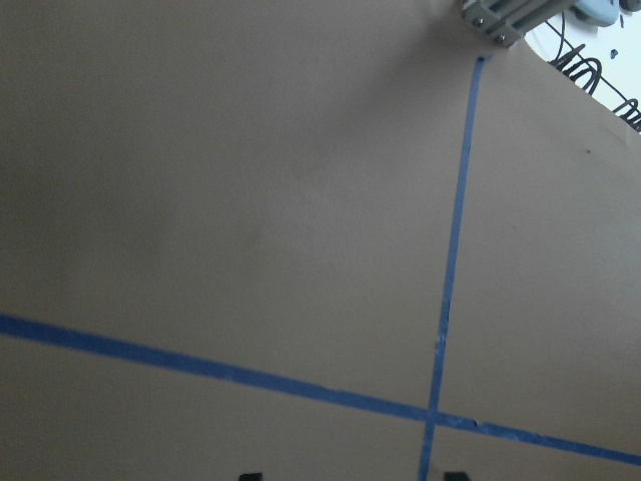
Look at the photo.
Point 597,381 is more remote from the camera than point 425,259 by 3.5 inches.
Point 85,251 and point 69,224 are 0.6 inches apart.
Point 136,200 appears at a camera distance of 10.7 inches.
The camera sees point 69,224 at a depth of 9.9 inches.
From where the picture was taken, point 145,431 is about 9.9 inches away.
